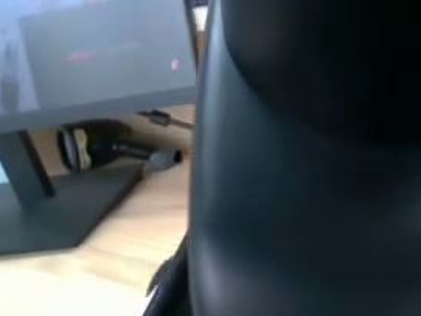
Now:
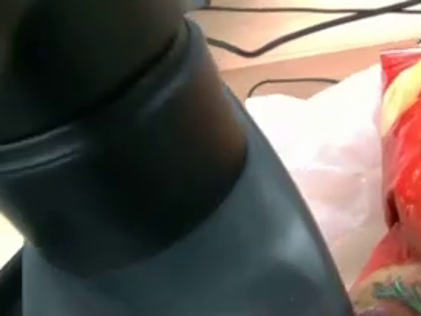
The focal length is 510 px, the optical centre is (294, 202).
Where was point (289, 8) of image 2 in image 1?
hidden
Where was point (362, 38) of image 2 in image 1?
hidden
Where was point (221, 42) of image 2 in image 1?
hidden
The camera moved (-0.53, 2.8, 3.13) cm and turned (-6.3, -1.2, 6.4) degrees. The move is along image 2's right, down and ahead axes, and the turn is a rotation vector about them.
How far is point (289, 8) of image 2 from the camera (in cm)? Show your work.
Match in image 1: hidden, so can't triangulate
Depth by eye ≈ 48.4 cm
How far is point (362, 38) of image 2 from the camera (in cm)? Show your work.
Match in image 1: hidden, so can't triangulate
Depth by eye ≈ 47.0 cm
